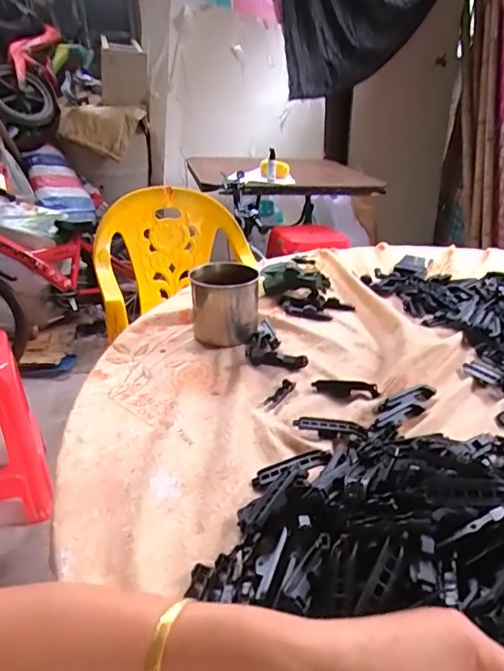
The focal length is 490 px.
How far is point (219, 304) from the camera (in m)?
0.639
